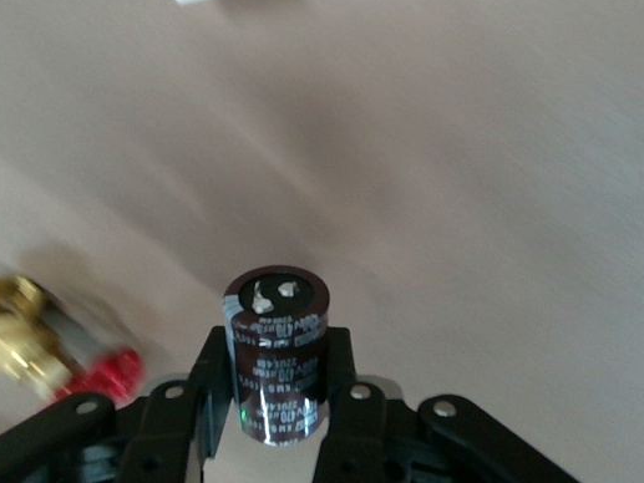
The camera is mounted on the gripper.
**Question:** Estimate how far from the lens the dark electrolytic capacitor is.
**Answer:** About 13.1 centimeters

**Question:** How wide do my fingers need to spread to hold the dark electrolytic capacitor?
**Answer:** About 2.5 centimeters

**Question:** Work out how long the dark electrolytic capacitor is.
**Answer:** About 5.2 centimeters

